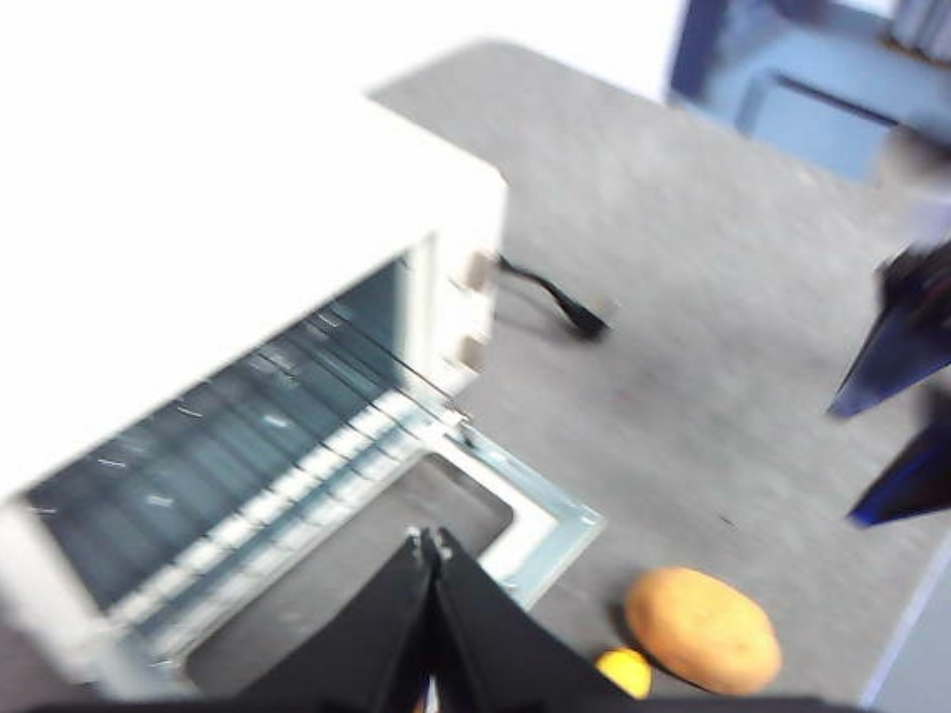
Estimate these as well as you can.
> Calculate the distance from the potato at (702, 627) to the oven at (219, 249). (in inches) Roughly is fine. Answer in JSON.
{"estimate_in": 14}
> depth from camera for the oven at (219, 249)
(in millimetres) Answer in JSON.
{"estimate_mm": 430}
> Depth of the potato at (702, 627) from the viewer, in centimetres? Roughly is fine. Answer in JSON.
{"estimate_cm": 45}
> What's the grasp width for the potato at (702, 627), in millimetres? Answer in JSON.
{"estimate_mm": 65}
